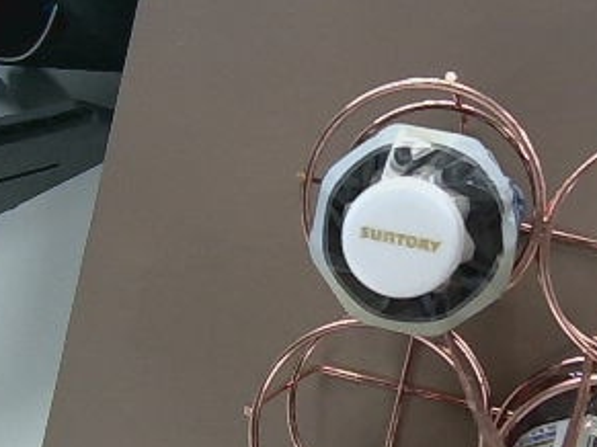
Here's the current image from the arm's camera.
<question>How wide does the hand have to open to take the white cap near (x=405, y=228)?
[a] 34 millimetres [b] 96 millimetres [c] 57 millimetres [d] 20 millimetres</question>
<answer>a</answer>
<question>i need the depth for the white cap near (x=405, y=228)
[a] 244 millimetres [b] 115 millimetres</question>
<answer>a</answer>
